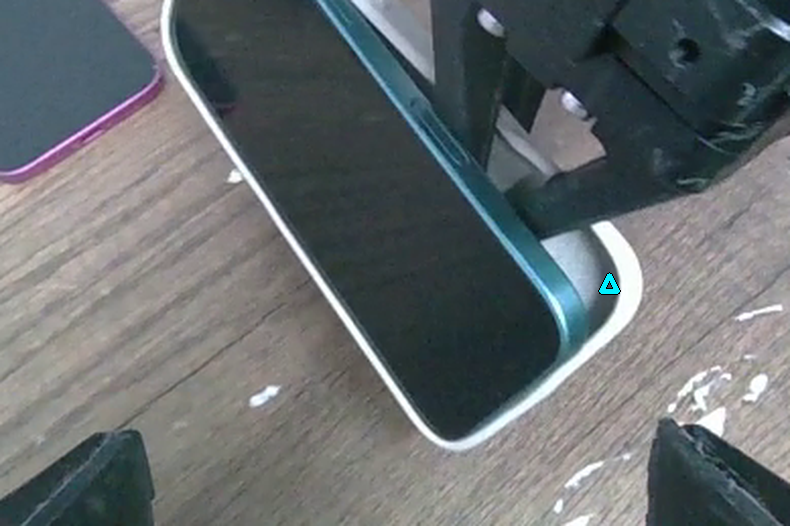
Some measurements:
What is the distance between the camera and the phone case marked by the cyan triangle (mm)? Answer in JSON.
{"estimate_mm": 162}

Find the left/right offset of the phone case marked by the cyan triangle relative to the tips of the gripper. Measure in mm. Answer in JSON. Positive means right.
{"right_mm": 43}

